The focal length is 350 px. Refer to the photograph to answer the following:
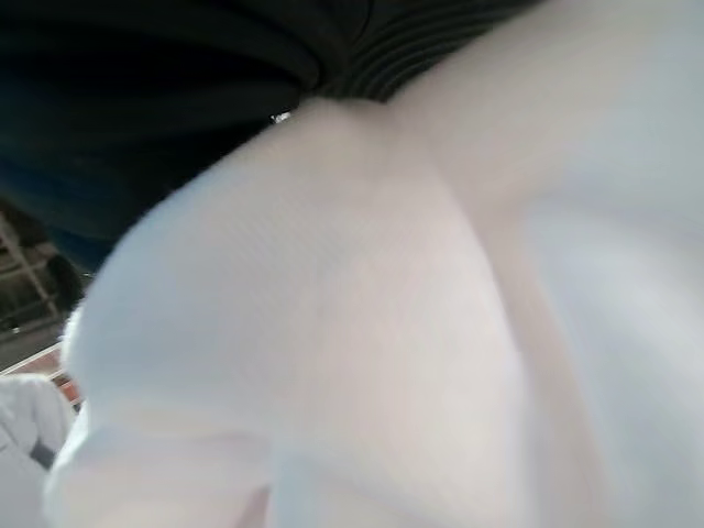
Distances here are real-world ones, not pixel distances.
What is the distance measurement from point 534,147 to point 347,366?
0.055 m

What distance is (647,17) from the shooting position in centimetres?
7.6

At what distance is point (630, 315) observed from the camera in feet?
0.212

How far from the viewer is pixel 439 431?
64 millimetres

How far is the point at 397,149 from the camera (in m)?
0.068

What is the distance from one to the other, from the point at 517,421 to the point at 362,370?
0.107ft

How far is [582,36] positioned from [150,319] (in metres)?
0.113

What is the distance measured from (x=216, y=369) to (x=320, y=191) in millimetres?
37

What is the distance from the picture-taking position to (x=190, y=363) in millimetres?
63

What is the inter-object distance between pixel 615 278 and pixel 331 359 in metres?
0.055

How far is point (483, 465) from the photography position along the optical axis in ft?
0.207

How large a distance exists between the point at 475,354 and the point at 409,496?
0.093 feet

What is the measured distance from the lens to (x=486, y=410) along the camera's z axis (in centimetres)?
6.7

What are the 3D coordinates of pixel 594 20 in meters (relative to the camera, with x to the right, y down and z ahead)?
(0.060, -0.060, 0.079)

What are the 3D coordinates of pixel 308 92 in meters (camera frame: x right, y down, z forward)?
(-0.005, -0.038, 0.070)

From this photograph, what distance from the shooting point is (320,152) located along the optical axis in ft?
0.214

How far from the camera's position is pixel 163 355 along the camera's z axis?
63 mm

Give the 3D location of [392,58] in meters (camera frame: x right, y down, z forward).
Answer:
(0.016, -0.064, 0.100)
